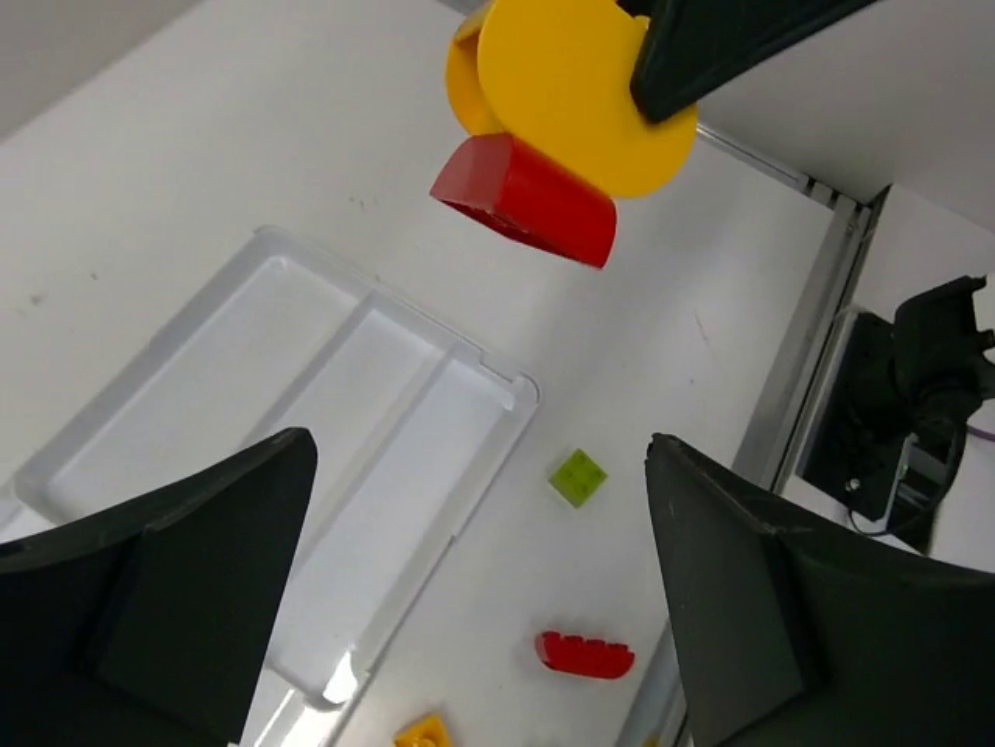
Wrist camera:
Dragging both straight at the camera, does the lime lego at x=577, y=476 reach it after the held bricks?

Yes.

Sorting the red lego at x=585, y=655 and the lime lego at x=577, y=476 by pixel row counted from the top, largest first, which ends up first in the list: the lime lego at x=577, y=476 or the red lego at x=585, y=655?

The red lego.

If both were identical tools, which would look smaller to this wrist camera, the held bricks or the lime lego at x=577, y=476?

The lime lego.

